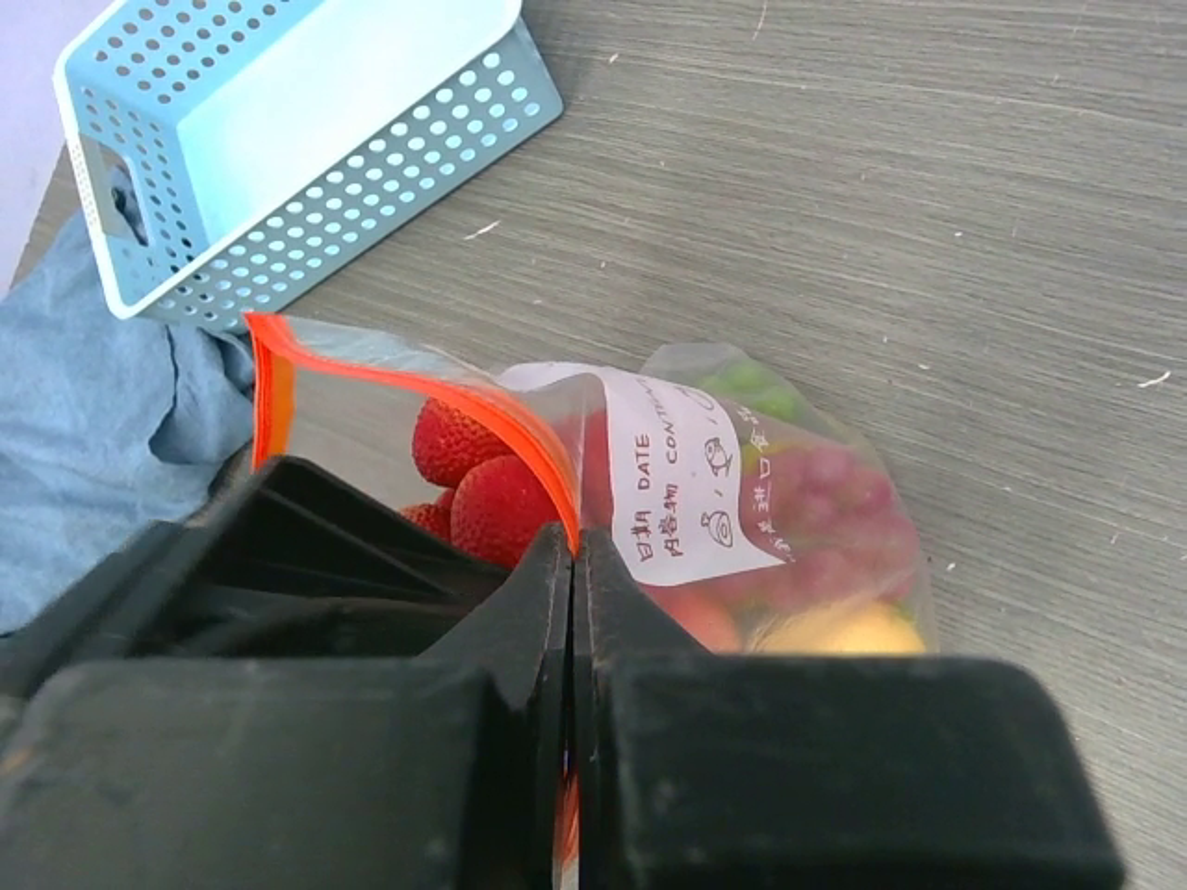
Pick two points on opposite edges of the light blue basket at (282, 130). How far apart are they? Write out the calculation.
True size ≈ 26.1 cm
Edges: (75, 165), (486, 165)
Size in pixels = 486 - 75 = 411 px
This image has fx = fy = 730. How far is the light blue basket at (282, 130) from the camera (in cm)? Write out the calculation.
Depth = focal length * true size / size in pixels = 730 * 26.1 / 411 = 46.4 cm
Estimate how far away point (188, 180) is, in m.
0.528
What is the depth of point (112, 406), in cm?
49.8
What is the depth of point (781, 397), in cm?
34.9
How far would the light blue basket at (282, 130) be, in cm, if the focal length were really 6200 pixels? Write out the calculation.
Depth = focal length * true size / size in pixels = 6200 * 26.1 / 411 = 393.7 cm
